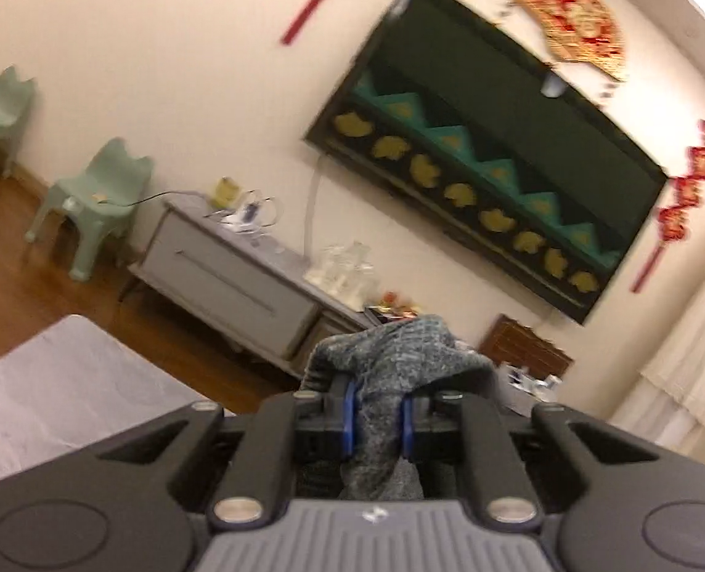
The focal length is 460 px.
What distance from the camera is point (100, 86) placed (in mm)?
1602

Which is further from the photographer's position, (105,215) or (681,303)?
(681,303)

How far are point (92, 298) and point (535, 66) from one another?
1.848m

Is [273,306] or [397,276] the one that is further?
[397,276]

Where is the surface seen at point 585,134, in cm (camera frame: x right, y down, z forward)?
(92.5, -60.1, 159.6)

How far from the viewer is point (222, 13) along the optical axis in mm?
1556

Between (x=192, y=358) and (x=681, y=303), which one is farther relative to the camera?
(x=681, y=303)

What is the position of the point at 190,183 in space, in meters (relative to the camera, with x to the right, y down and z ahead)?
(-0.646, -0.402, 1.717)

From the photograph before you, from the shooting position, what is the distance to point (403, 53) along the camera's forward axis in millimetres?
1536

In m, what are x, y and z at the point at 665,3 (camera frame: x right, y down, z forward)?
(1.389, -1.259, 1.403)

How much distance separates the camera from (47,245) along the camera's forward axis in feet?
4.791

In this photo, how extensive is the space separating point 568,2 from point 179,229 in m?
1.828

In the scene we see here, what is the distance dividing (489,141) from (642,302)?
3.528 feet

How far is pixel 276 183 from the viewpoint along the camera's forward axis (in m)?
1.726

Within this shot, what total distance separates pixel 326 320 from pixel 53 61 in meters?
1.687

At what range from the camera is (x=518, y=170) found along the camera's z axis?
1.630 meters

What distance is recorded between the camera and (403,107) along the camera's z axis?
1583mm

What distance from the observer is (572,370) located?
6.261 feet

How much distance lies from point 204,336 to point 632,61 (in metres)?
2.178

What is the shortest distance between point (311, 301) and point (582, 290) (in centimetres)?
111.1

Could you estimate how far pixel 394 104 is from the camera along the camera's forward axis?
5.186 ft
